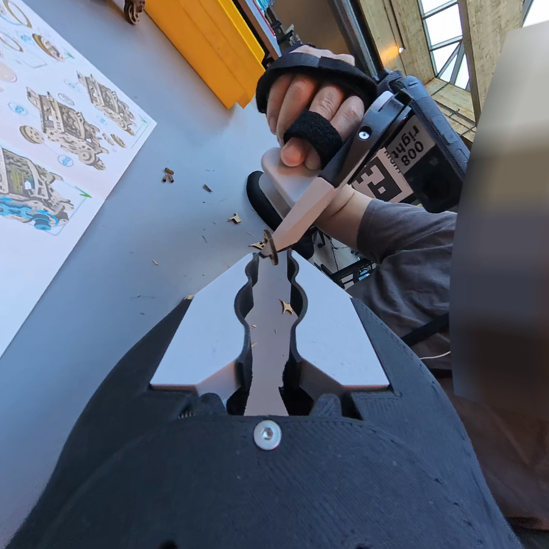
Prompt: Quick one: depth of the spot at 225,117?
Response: 451 millimetres

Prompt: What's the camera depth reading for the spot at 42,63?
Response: 180 millimetres

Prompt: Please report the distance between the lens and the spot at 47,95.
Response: 169 millimetres

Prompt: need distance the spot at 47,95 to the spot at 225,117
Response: 341 millimetres

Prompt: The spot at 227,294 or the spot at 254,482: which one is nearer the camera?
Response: the spot at 254,482

